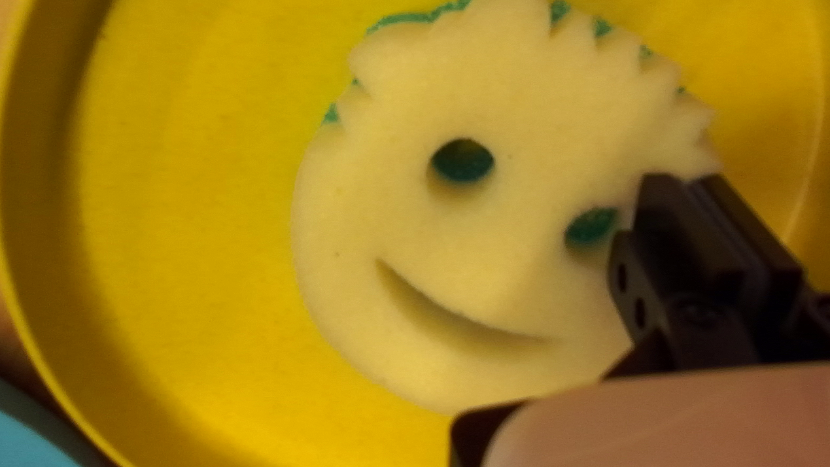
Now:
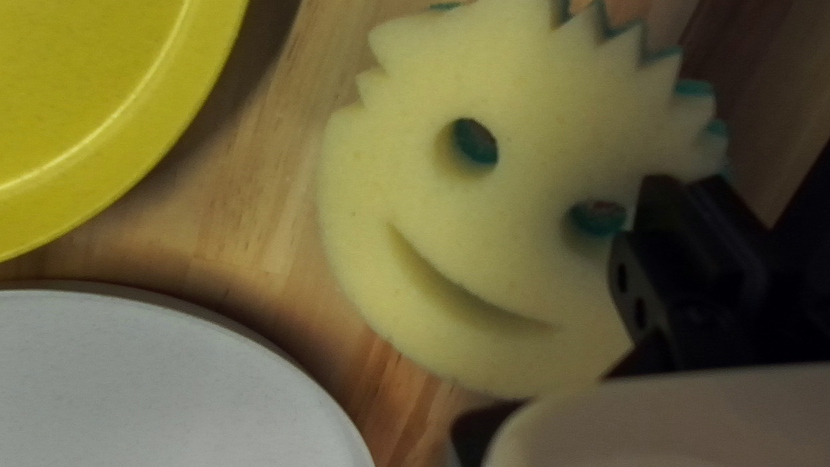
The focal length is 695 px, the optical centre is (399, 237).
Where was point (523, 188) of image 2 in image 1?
moved
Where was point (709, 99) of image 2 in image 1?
moved
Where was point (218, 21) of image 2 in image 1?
hidden
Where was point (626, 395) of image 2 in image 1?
on the gripper
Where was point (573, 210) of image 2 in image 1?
moved
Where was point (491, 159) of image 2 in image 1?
moved
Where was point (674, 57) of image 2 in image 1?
moved
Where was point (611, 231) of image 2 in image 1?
moved
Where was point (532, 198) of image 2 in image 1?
moved
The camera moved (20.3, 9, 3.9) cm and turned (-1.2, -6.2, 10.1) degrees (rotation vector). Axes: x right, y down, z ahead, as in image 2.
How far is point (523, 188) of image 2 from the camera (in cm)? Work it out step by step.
Same point in image 1: it moved, so can't triangulate
Depth by eye: about 15.3 cm
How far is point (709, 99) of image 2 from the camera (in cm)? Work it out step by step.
Same point in image 1: it moved, so can't triangulate
Depth by eye: about 14.6 cm
